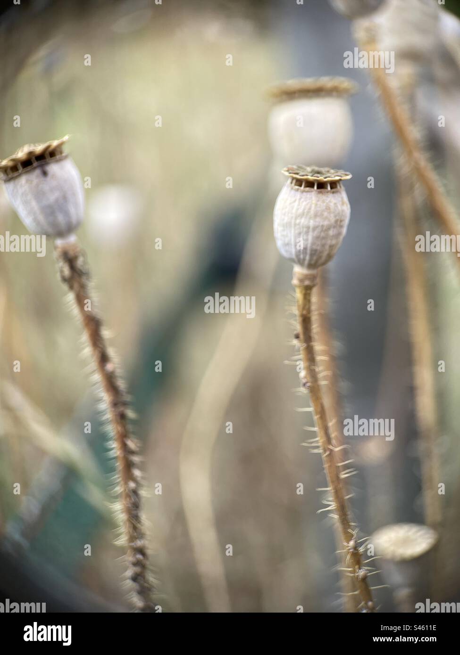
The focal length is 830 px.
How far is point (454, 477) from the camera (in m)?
0.145
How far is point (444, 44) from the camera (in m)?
0.128
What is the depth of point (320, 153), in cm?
11.6
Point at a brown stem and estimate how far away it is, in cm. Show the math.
Location: (116, 416)
Opposite edges: (74, 243), (153, 607)
Span in the image = sqrt((153 - 74)^2 + (607 - 243)^2) = 372 px
Real span: about 4.9 cm
Depth = focal length * real span / span in the image = 830 * 4.9 / 372 = 10.9 cm
